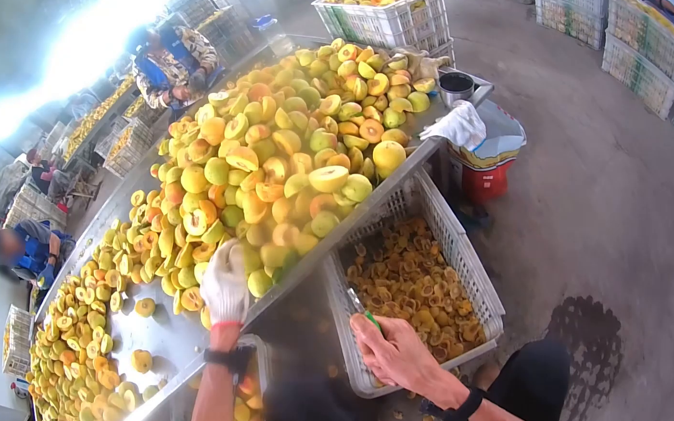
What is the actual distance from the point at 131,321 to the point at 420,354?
34.54 inches

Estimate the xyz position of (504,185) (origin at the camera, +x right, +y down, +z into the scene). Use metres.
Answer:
(0.604, -0.101, 0.939)

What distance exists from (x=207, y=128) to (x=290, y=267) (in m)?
0.416

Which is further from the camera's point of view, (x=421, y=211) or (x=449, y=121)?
(x=421, y=211)

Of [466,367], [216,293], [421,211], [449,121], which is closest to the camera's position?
[216,293]

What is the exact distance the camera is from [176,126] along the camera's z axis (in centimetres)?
114.6

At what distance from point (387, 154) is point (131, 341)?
0.894 metres

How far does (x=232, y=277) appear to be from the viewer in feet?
1.459

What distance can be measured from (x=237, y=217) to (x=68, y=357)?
92.7 centimetres

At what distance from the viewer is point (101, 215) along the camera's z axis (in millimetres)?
1148

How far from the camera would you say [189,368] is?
1.671 feet

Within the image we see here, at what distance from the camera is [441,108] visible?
72.8 centimetres

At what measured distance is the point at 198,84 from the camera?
1.289 metres

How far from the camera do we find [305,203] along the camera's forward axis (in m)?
0.622

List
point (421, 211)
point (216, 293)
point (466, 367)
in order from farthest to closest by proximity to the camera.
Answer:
point (421, 211), point (466, 367), point (216, 293)

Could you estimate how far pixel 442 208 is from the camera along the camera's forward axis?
0.730 meters

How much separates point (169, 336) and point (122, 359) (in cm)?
25.0

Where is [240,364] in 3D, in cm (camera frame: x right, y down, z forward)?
(-25.3, 41.1, 68.1)

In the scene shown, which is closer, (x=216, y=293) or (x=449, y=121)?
(x=216, y=293)

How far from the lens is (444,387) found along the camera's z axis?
274mm

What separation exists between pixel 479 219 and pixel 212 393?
960 mm

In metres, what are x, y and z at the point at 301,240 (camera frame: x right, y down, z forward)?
(-0.073, 0.062, 0.600)
